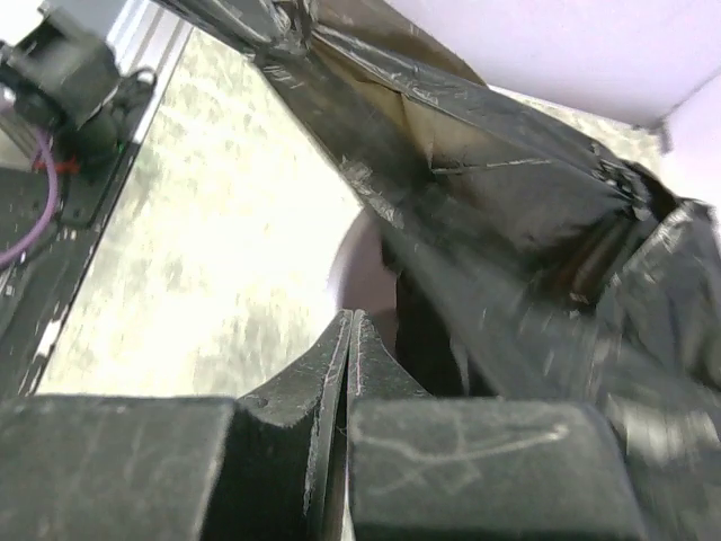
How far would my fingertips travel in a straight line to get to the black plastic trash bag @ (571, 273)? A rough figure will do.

approximately 142 mm

